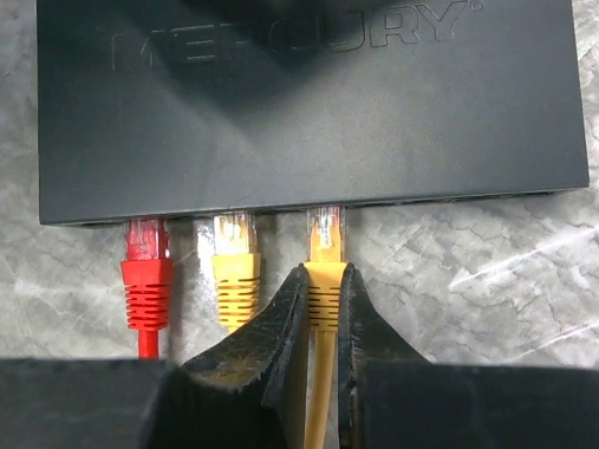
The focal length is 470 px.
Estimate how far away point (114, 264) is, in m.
0.160
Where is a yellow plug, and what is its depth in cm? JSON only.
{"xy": [235, 266], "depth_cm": 14.1}
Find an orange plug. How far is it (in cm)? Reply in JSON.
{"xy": [325, 260], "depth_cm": 14.3}
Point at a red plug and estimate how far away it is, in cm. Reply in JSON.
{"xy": [144, 266], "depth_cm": 14.2}
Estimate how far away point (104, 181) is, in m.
0.137
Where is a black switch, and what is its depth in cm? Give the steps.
Position in the image: (310, 118)
Edge pixels: (38, 83), (578, 74)
Apparent size = √((578 − 38)² + (83 − 74)²) = 540 px
Actual size ≈ 15.8 cm
Depth = focal length × actual size ÷ apparent size = 470 × 15.8 ÷ 540 = 13.8 cm
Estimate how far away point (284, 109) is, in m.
0.135
